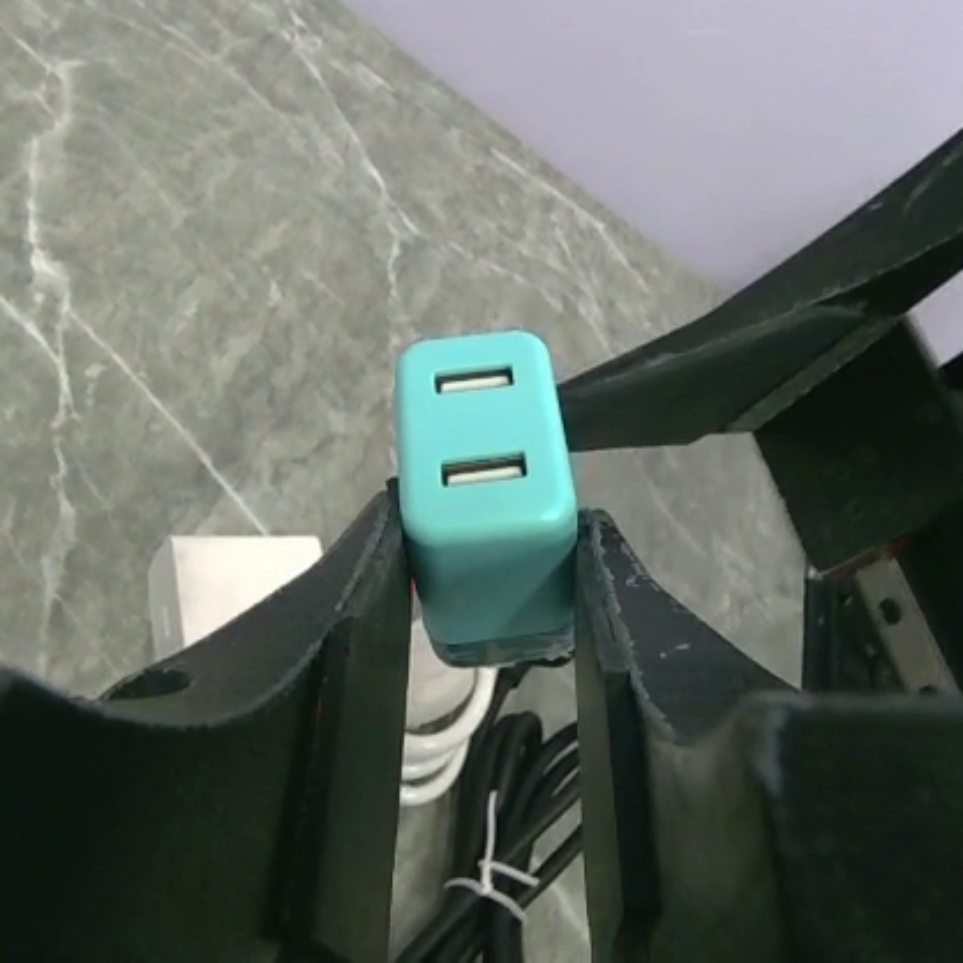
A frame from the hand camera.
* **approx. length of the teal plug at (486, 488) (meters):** 0.053
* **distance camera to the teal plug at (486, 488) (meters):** 0.130
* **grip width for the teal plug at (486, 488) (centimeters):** 2.5
